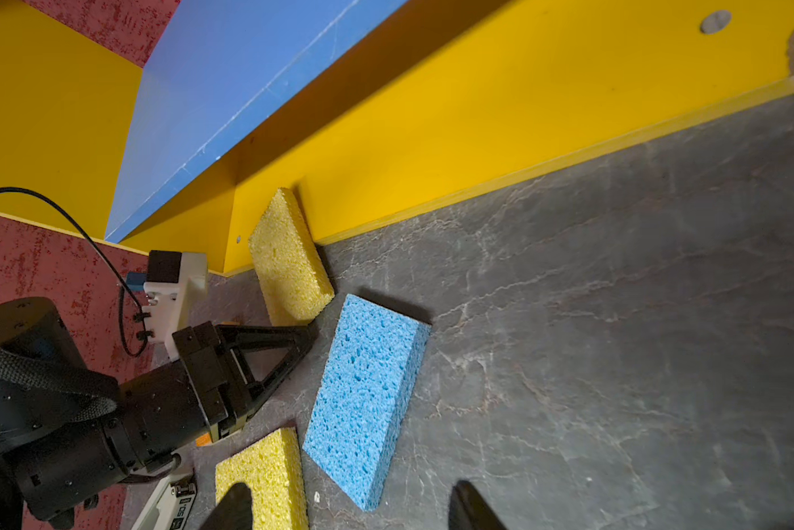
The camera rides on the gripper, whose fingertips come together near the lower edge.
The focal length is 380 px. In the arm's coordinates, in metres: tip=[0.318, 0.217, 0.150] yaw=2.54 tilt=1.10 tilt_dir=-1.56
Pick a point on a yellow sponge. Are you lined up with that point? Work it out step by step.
Yellow sponge: at (289, 257)
Where the gripper would land if it went straight down: (564, 477)
Offset right in the picture ≈ -0.194 m
Offset up in the picture ≈ 0.161 m
Picture right, in the arm's axes = (cos(yaw), sin(yaw)) = (cos(2.54), sin(2.54)) = (-0.824, 0.566)
Picture up, in the arm's axes = (-sin(yaw), cos(yaw)) = (-0.566, -0.824)
Move = offset right × picture right + offset up × picture up = -0.194 × (-0.824, 0.566) + 0.161 × (-0.566, -0.824) = (0.069, -0.242) m
Target = tip + move = (0.318, 0.217) + (0.069, -0.242) = (0.387, -0.025) m
Distance to move = √(0.069² + (-0.242)²) = 0.252 m
Lined up (within 0.02 m)? 0.252 ≥ 0.02, so no
